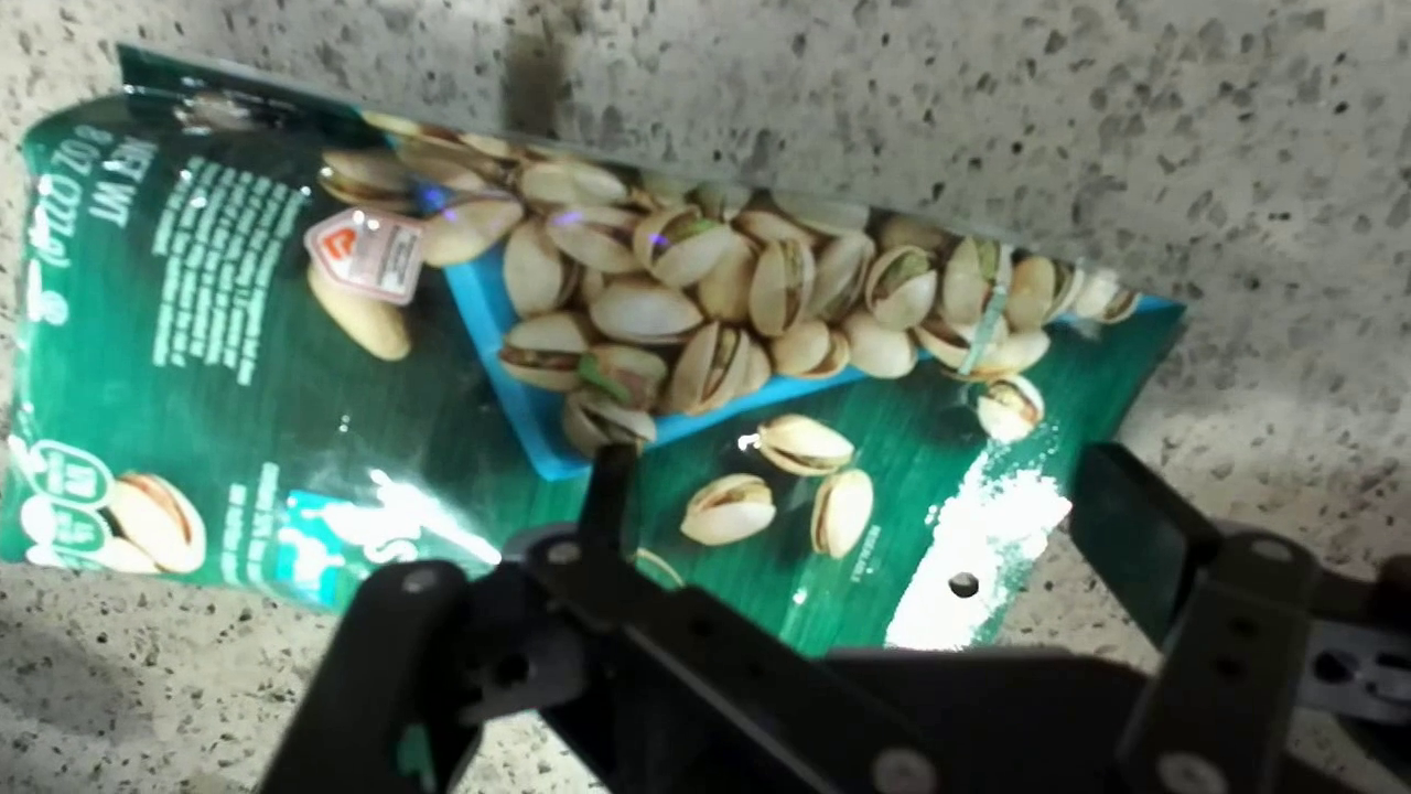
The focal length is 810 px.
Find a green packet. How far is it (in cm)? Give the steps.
Position in the image: (291, 428)
Opposite edges: (22, 297), (1076, 456)
Size in pixels = √((1076 - 22)² + (456 - 297)²) = 1066 px
Actual size ≈ 19.4 cm
Distance from the camera = focal length · actual size / size in pixels = 810 · 19.4 / 1066 = 14.7 cm
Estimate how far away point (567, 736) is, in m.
0.111
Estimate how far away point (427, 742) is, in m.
0.092
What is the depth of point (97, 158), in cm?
13.7
